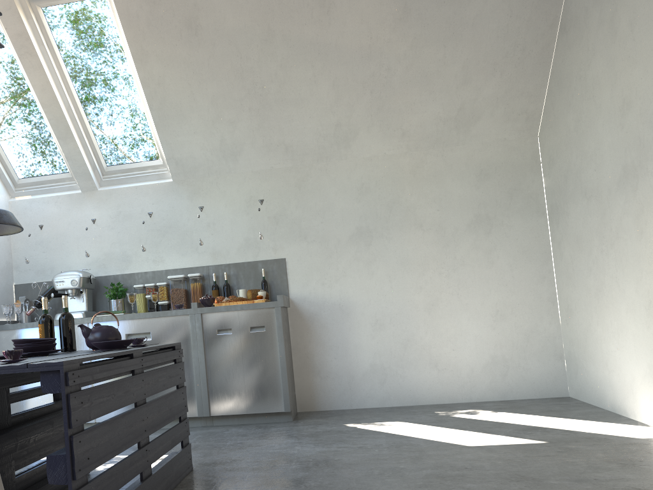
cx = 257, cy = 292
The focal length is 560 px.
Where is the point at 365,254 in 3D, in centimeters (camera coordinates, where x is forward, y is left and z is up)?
(528, -103, 36)

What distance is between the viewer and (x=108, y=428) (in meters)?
2.34

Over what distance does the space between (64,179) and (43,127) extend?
575 mm

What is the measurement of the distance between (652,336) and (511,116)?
2.35 meters

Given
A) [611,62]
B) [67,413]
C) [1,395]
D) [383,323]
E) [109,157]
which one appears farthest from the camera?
[109,157]

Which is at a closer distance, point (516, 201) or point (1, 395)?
point (1, 395)

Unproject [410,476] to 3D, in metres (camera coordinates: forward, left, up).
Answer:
(2.95, -0.80, -0.98)

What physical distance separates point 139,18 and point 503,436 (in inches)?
164

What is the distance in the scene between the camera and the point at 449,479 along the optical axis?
112 inches

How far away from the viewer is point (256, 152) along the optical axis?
5.33 meters

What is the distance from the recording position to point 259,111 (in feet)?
16.5

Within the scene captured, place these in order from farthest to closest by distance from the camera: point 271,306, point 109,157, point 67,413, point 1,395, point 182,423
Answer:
point 109,157 → point 271,306 → point 182,423 → point 1,395 → point 67,413

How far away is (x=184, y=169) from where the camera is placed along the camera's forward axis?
5.50 meters

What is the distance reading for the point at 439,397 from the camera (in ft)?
16.8

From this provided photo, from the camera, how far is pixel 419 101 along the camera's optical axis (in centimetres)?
490

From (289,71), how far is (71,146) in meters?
2.21

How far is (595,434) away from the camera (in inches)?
139

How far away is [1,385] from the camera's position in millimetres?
2759

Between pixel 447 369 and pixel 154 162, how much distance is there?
11.4ft

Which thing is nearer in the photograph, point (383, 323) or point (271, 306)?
point (271, 306)

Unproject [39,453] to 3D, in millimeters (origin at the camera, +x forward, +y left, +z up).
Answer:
(3195, 1257, -923)

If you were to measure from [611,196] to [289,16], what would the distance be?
2.73 metres
